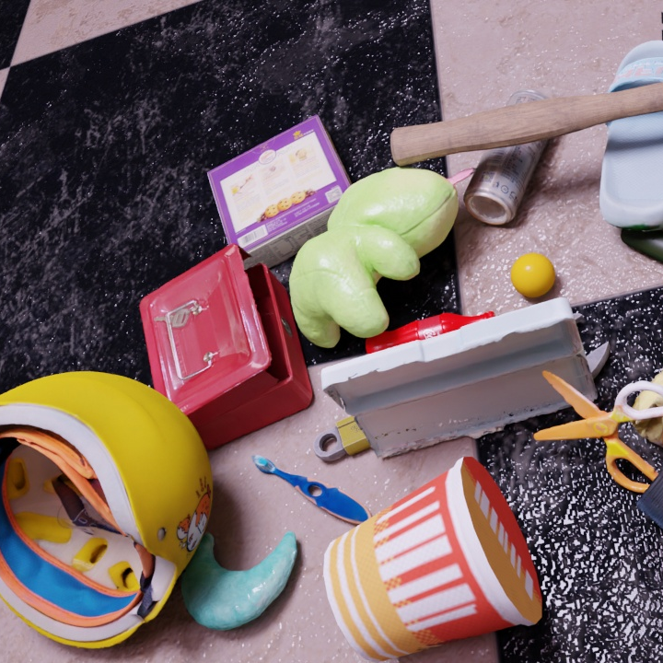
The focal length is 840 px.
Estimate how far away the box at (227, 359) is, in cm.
80.7
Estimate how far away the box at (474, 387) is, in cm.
67.1
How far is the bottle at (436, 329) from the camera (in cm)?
76.5
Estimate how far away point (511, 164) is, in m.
0.81
